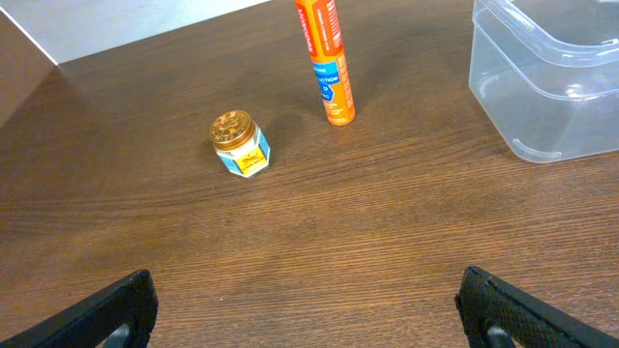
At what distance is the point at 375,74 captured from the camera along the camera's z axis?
1.119 feet

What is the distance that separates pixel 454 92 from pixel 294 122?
0.16 meters

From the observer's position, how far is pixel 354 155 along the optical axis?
0.28 metres

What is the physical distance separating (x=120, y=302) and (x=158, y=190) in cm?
26.0

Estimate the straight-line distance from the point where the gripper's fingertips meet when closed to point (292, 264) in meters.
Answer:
0.14

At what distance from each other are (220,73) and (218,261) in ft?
0.92

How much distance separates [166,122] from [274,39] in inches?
7.54

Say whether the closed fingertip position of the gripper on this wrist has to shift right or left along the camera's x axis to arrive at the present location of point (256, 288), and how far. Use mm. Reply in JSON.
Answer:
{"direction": "left", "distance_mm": 38}

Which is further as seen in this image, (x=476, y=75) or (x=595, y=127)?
(x=476, y=75)

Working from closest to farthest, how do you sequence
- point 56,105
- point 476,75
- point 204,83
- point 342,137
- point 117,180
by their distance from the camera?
point 476,75
point 342,137
point 117,180
point 204,83
point 56,105

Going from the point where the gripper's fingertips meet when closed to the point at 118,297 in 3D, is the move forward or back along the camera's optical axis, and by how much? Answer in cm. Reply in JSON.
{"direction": "back", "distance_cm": 1.8}

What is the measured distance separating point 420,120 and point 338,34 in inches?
4.21

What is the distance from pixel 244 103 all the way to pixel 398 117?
7.13 inches

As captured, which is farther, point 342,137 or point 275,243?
point 342,137

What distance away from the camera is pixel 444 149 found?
10.14 inches

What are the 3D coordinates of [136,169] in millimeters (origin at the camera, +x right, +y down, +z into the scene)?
(-193, -6, 346)

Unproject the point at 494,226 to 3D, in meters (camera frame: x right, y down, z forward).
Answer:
(0.123, 0.035, 0.209)

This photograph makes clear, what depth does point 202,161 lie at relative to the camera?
12.81 inches

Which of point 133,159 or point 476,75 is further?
point 133,159

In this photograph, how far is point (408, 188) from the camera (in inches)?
9.61

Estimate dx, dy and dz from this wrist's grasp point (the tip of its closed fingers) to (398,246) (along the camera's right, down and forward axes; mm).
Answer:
(62, 16, 123)

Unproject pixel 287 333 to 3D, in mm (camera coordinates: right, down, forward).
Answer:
(-15, 102, 201)

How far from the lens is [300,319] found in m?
0.20

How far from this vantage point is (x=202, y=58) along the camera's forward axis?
473 mm

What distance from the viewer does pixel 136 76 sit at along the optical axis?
49.4 centimetres

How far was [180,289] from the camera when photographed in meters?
0.24

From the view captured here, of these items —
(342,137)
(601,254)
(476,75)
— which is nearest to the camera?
(601,254)
